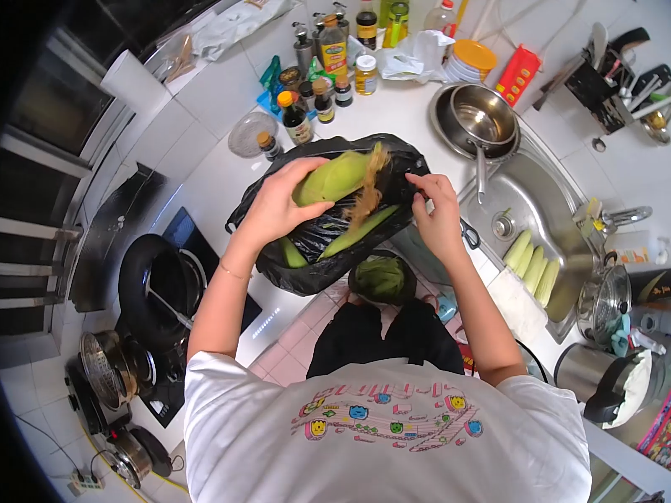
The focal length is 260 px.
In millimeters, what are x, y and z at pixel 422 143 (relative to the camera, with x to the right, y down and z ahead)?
(229, -299, 628)

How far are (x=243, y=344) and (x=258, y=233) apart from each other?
1.334 meters

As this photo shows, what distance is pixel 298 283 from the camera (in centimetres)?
57.2

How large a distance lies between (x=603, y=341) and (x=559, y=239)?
1.408ft

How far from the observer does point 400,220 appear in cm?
47.2

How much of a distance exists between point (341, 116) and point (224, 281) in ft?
1.877

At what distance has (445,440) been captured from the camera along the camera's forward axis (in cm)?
17.8

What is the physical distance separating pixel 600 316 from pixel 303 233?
1.010 metres

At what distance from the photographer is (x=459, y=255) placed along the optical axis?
0.339 metres

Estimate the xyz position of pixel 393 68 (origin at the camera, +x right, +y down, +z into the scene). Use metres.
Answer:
(0.126, -0.466, 0.519)

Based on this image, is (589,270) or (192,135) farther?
(589,270)

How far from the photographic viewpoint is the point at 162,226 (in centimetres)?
72.7

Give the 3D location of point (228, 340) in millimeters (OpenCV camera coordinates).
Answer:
(-158, 124, 332)

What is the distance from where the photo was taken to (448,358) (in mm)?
474

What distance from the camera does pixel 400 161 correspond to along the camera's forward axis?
45.0 cm

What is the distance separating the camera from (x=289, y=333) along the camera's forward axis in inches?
53.95

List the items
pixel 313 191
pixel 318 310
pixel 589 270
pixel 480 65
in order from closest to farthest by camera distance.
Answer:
pixel 313 191, pixel 480 65, pixel 589 270, pixel 318 310

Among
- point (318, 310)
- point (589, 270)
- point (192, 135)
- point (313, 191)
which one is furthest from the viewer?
point (318, 310)

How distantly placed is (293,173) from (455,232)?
0.765 ft

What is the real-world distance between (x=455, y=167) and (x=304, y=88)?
44.1cm

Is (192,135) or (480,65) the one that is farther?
(192,135)

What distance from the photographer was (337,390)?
273 millimetres

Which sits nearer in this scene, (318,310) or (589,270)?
(589,270)
